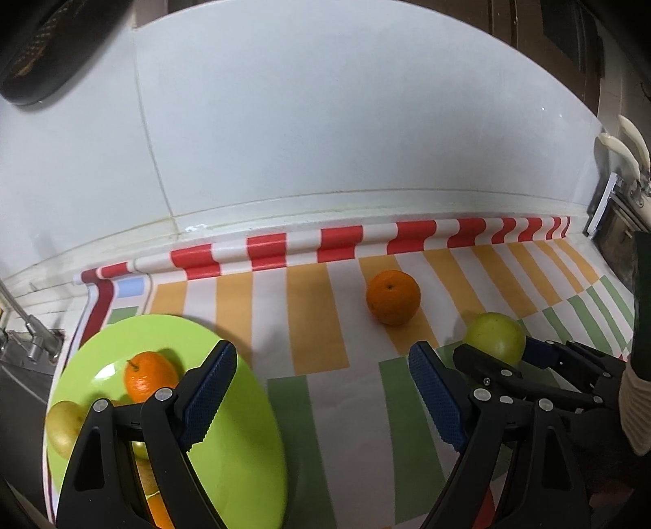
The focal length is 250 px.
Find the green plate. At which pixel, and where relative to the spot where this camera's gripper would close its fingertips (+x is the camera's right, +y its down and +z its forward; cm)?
(244,448), offset (-4.4, 6.2, -1.8)

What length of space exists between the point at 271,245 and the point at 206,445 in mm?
163

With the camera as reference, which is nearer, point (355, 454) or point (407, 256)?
point (355, 454)

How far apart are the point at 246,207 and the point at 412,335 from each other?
178 mm

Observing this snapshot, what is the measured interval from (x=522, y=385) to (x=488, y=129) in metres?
0.239

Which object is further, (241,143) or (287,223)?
(287,223)

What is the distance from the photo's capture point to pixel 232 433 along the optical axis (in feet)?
0.393

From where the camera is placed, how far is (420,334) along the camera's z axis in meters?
0.182

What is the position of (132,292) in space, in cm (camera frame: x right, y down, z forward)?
(-20.7, 1.7, 21.5)

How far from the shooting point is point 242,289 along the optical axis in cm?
21.8

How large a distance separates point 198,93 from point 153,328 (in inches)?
7.33

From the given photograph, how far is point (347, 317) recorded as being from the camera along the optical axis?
0.196 metres

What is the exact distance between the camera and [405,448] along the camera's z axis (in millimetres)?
122

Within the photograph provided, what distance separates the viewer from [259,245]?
0.208 m

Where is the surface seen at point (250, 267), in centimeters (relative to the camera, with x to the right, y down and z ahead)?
(-7.0, -0.8, 23.4)

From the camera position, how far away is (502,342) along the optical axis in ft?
0.414

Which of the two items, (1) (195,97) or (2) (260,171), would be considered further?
(2) (260,171)

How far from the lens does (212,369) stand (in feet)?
0.289
